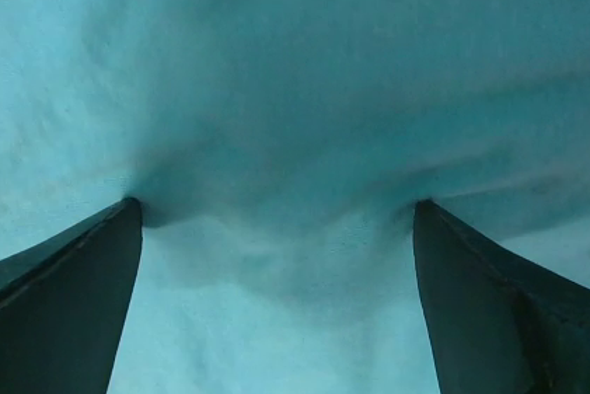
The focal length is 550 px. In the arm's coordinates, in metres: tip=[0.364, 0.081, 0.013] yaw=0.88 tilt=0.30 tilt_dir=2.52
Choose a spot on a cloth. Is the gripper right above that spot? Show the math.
Cloth: pixel (285, 27)
Where the gripper would land: (275, 209)
Offset right in the image ≈ 0.004 m
Offset up in the image ≈ 0.052 m
Image right, in the arm's axes = (cos(yaw), sin(yaw)) = (cos(0.88), sin(0.88)) = (0.637, 0.771)
Image up, in the arm's axes = (-sin(yaw), cos(yaw)) = (-0.771, 0.637)
Move = offset right × image right + offset up × image up = 0.004 × (0.637, 0.771) + 0.052 × (-0.771, 0.637) = (-0.038, 0.036) m
Target = tip + move = (0.364, 0.081) + (-0.038, 0.036) = (0.326, 0.117) m
Length of the move = √((-0.038)² + 0.036²) = 0.052 m
Lined up (within 0.02 m)? 0.052 ≥ 0.02, so no
